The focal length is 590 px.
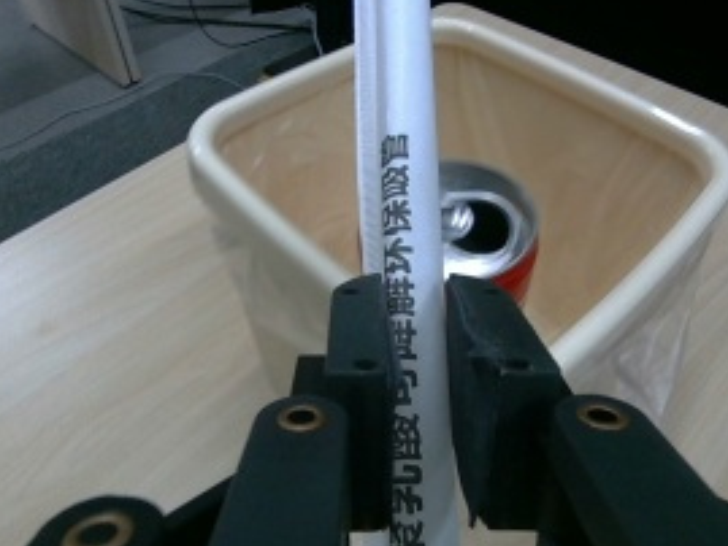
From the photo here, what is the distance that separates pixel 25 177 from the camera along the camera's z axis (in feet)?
4.74

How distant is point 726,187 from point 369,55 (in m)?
0.15

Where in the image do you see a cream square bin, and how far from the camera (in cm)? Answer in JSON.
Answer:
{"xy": [634, 136], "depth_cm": 24.1}

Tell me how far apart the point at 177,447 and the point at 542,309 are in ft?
0.70

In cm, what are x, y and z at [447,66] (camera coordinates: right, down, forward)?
(4.1, -10.1, 28.8)

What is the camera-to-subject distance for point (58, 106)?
164.7 cm

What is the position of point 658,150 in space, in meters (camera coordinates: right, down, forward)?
(0.118, -0.049, 0.235)

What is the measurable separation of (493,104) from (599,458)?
247 millimetres

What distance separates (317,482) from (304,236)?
0.427 feet

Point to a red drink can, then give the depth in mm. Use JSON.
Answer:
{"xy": [491, 231], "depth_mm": 183}

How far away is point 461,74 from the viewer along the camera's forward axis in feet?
0.94

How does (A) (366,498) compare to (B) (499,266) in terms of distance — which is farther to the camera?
(B) (499,266)

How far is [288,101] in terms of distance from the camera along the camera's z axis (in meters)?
0.24

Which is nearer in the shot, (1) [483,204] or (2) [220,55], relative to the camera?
(1) [483,204]

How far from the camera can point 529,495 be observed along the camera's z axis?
7.8cm

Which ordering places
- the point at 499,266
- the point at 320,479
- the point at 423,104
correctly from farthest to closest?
1. the point at 499,266
2. the point at 423,104
3. the point at 320,479

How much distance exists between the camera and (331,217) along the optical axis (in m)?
0.30

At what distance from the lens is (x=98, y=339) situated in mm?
335

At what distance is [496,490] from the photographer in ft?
0.26

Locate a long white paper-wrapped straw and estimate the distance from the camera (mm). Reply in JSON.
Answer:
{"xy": [393, 125], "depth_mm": 118}
